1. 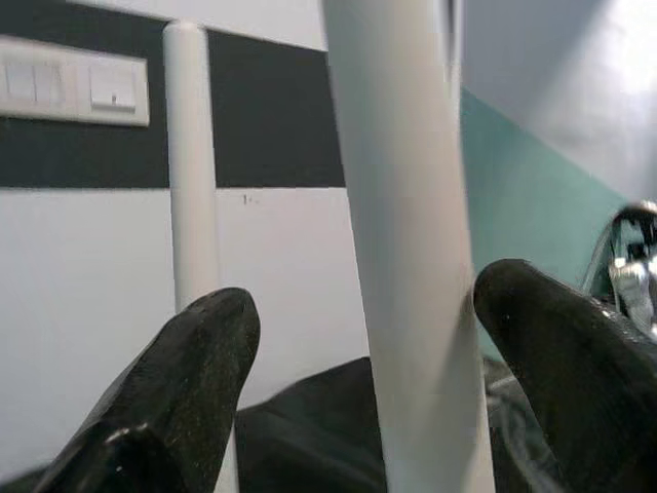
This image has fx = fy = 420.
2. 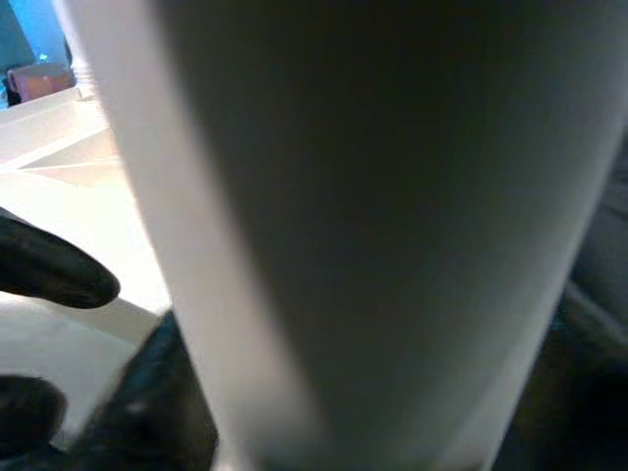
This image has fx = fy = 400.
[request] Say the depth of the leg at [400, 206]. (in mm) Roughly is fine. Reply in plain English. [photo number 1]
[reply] It's about 94 mm away.
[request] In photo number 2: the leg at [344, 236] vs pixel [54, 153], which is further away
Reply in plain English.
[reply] Pixel [54, 153] is deeper.
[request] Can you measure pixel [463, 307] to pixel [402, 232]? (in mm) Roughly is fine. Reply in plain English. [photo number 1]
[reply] About 23 mm.
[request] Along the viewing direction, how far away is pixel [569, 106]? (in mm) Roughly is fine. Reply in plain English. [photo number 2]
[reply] That's 48 mm.
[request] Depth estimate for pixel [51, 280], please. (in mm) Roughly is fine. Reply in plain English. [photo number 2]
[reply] Somewhere near 113 mm.
